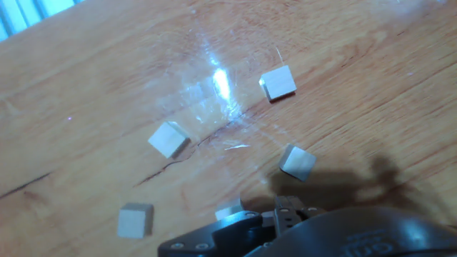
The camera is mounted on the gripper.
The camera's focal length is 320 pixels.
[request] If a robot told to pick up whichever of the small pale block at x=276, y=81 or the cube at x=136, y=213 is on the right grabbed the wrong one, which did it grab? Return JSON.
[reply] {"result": "the cube"}
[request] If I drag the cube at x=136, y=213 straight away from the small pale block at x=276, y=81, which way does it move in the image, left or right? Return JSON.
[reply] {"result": "left"}
